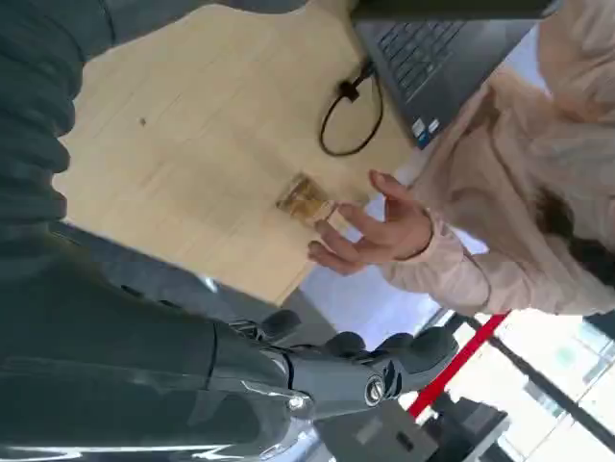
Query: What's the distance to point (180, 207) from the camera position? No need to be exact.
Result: 42 centimetres from the camera.
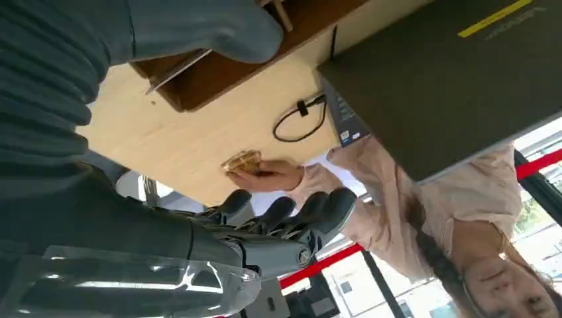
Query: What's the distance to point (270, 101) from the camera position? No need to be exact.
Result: 43 centimetres from the camera.
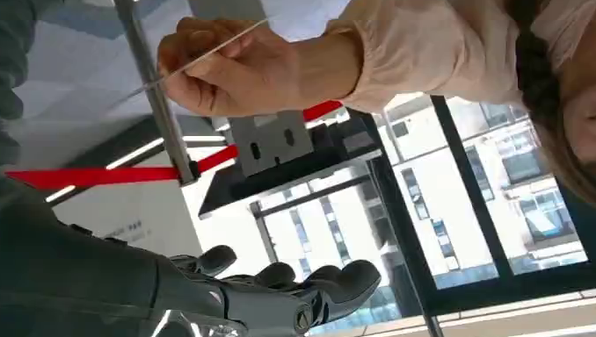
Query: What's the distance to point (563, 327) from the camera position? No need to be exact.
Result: 248 centimetres from the camera.
